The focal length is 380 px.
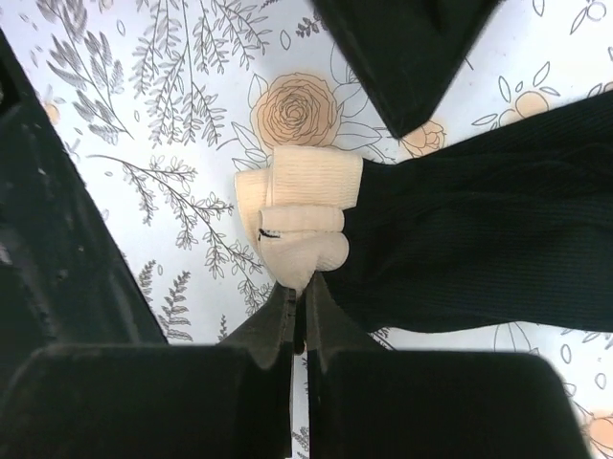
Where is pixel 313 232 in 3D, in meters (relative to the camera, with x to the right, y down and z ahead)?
(0.003, 0.000, 0.146)

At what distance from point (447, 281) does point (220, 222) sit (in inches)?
4.15

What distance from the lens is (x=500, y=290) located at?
135mm

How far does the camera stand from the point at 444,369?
3.3cm

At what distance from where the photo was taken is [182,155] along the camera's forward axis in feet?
0.609

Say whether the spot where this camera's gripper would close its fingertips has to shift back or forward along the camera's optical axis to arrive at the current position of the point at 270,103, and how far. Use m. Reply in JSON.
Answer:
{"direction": "forward", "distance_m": 0.026}

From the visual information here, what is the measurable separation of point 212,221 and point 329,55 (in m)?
0.094

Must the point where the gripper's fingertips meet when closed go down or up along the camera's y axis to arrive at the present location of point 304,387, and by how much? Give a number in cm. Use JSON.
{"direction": "down", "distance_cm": 2.3}

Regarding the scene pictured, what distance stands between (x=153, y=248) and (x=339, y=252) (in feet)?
0.327

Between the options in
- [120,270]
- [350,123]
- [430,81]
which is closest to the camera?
[430,81]

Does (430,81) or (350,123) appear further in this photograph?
(350,123)

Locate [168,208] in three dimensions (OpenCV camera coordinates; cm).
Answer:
(-6.9, -1.2, 18.8)

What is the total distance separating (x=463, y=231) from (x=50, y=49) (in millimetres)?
231

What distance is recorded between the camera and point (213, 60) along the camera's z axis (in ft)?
0.595

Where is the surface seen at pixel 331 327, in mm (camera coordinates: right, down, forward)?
(6, 23, 91)

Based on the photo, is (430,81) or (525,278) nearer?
(430,81)

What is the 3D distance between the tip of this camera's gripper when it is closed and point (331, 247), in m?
0.018

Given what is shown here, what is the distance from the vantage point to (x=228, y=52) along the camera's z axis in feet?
0.589

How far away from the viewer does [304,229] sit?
14.4 cm

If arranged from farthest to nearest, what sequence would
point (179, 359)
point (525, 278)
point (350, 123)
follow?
point (350, 123) → point (525, 278) → point (179, 359)

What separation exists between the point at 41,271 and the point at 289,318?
18.0cm

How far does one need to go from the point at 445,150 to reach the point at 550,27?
62mm

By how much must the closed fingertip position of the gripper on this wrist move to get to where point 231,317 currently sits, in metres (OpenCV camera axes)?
(-0.035, 0.021, 0.032)

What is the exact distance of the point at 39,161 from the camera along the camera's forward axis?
8.15 inches

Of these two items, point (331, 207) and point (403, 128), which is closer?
point (403, 128)

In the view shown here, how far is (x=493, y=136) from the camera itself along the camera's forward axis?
151 millimetres

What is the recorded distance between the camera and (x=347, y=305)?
15.4 cm
